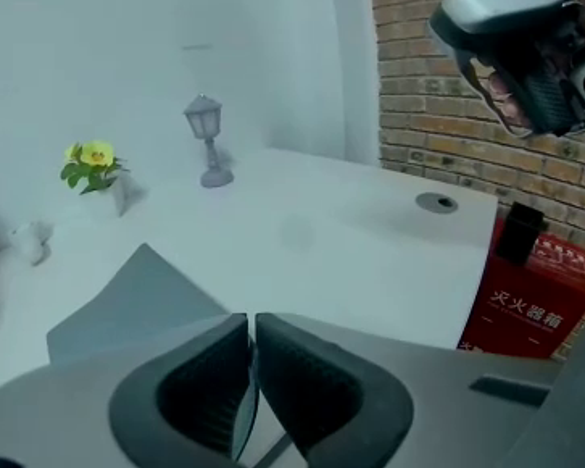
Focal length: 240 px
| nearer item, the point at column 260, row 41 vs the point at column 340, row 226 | the point at column 340, row 226 |
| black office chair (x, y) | not found |
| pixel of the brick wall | column 414, row 76 |
